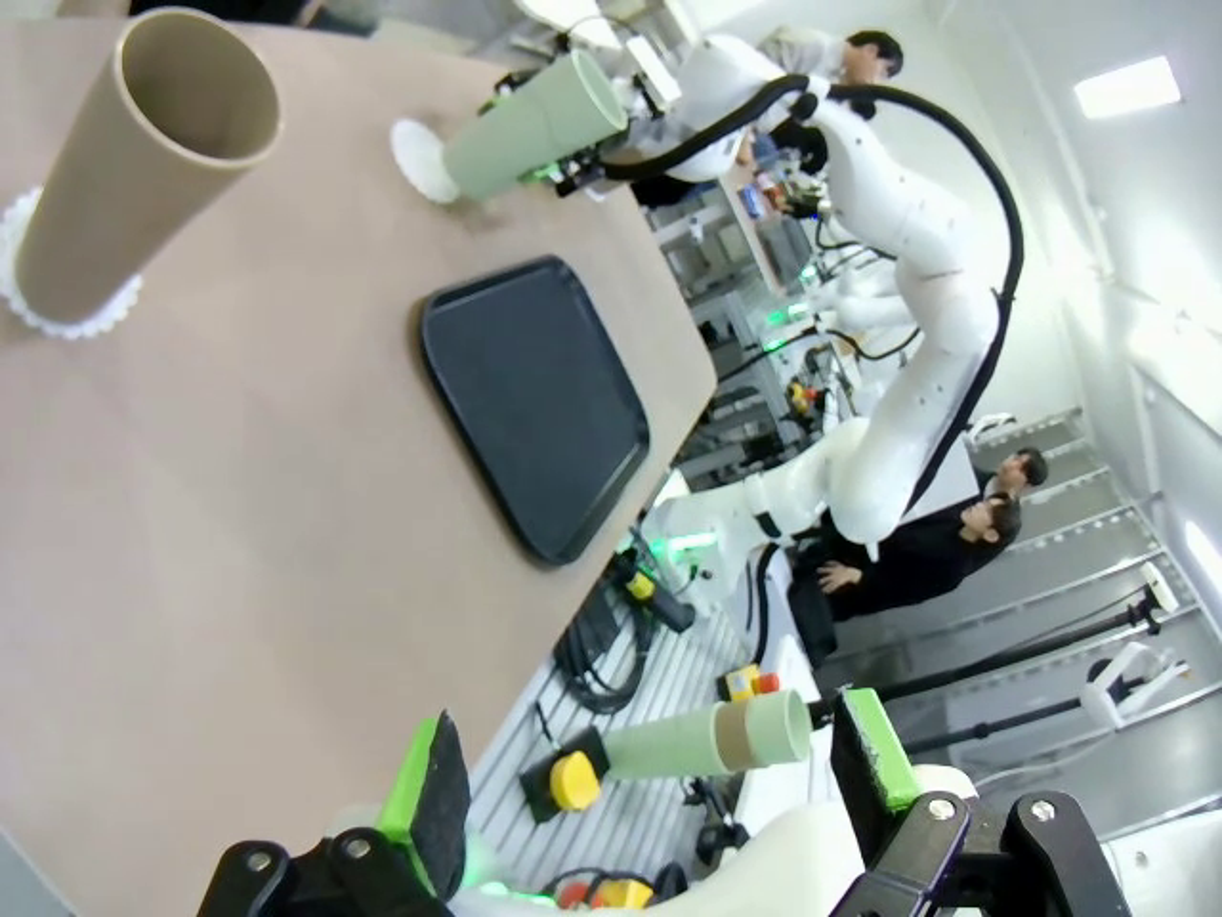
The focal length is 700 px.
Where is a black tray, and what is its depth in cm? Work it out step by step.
Position in the image: (531, 405)
Edge pixels: (480, 280), (603, 524)
Apparent size = √((603 - 480)² + (524 - 280)²) = 273 px
Actual size ≈ 26.6 cm
Distance = focal length · actual size / apparent size = 700 · 26.6 / 273 = 68.2 cm
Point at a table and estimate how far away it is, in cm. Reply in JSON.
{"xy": [249, 574], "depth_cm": 34.9}
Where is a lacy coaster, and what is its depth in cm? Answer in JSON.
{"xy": [73, 329], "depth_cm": 28.3}
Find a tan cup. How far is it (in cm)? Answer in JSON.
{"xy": [144, 163], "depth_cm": 19.7}
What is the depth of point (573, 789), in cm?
69.8
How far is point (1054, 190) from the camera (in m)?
3.838
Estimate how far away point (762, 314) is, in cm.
271.8
